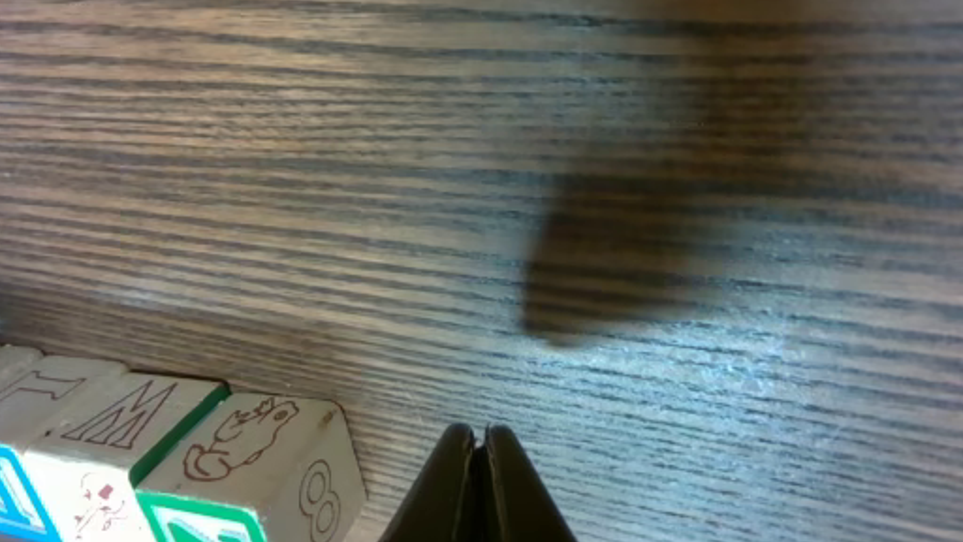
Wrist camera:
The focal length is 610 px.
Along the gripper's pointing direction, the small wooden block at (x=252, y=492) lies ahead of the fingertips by 0.01 m.
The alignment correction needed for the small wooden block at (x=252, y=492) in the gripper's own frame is 0.04 m left and 0.02 m down.
